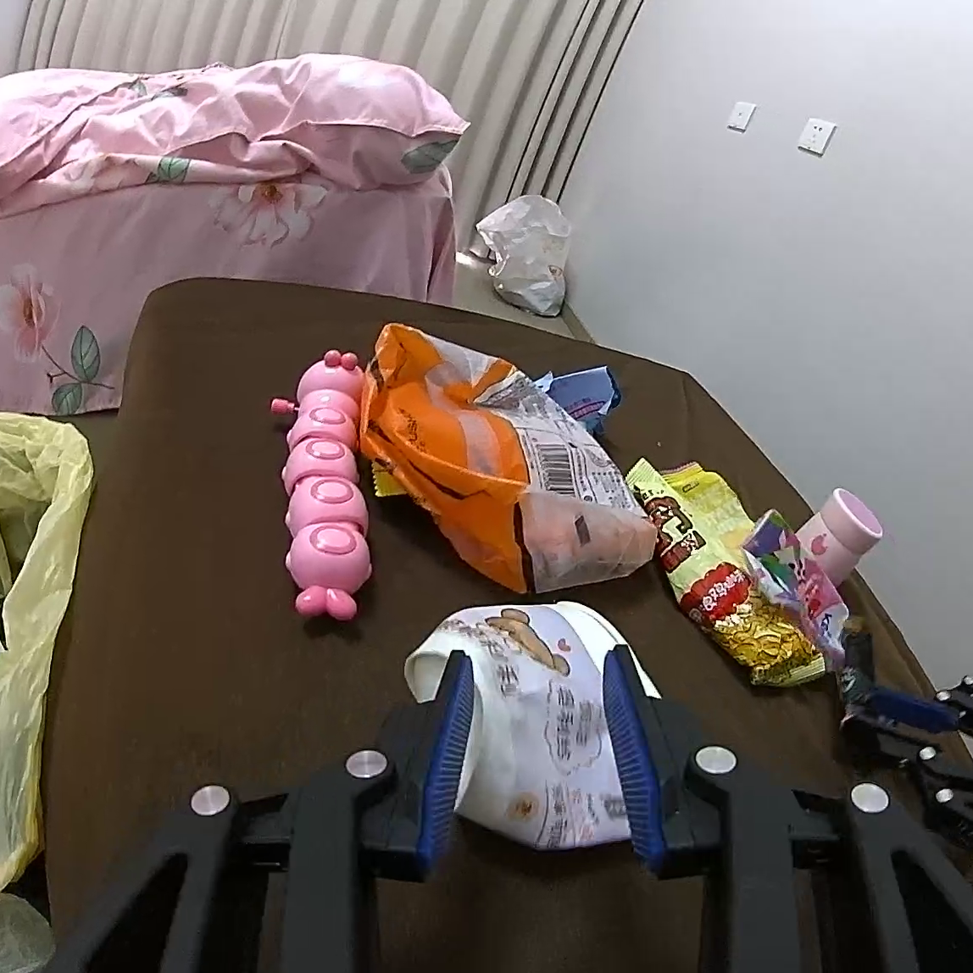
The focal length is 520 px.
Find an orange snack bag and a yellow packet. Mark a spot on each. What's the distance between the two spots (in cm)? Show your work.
Orange snack bag: at (490, 458), depth ≈ 23.3 cm
Yellow packet: at (719, 560), depth ≈ 25.5 cm
Offset across the image ≈ 12.4 cm
Depth offset = 25.5 - 23.3 = 2.2 cm
Straight-line distance = √(offset across the image² + depth offset²) = √(12.4² + 2.2²) = 12.6 cm
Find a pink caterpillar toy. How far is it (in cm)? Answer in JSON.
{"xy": [325, 492], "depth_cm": 18.7}
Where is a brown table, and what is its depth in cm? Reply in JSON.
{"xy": [202, 645], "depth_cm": 14.7}
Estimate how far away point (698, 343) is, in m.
1.17
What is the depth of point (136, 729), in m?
0.12
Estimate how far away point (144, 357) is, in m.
0.23
